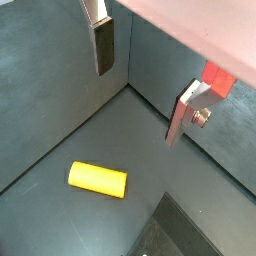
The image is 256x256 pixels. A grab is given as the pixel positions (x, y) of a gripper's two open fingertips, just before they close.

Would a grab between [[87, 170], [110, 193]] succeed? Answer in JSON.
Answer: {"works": false, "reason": "too_narrow"}

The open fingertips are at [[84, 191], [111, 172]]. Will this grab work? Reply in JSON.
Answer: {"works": false, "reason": "too_narrow"}

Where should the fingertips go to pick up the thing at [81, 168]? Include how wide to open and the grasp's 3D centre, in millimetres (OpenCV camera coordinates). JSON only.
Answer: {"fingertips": [[94, 201], [102, 164]], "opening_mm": 55, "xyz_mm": [-49, 73, 289]}

